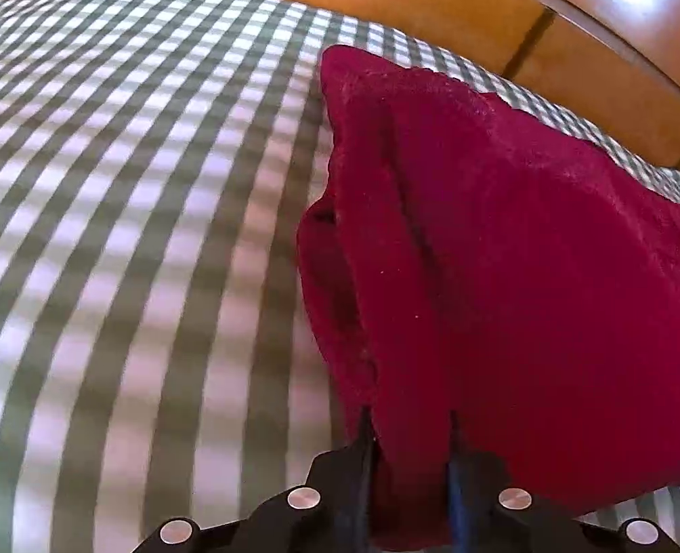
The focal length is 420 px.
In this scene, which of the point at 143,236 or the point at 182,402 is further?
the point at 143,236

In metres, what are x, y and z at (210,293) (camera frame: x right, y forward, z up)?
(-0.048, 0.151, -0.005)

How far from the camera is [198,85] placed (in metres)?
0.240

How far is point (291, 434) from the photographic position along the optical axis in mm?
125

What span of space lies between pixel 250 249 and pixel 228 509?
4.00 inches

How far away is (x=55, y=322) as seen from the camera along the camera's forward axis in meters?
0.124

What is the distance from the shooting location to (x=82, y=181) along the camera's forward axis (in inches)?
6.57

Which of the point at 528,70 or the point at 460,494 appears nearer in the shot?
the point at 460,494

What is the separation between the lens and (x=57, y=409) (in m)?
0.106

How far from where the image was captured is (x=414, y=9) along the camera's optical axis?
1.435 feet

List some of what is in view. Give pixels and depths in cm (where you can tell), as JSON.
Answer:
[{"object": "green-and-white checked bedcover", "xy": [70, 271], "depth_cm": 13.8}, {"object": "dark red garment", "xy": [517, 286]}]

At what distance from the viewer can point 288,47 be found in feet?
1.010

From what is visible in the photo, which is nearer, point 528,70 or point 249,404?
point 249,404

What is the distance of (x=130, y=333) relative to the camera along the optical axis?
5.16 inches

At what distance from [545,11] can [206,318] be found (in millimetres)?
541

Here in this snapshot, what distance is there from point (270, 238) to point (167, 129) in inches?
3.78

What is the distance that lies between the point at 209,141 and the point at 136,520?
178mm

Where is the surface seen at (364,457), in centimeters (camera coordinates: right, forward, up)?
(0.5, 9.0, -4.2)
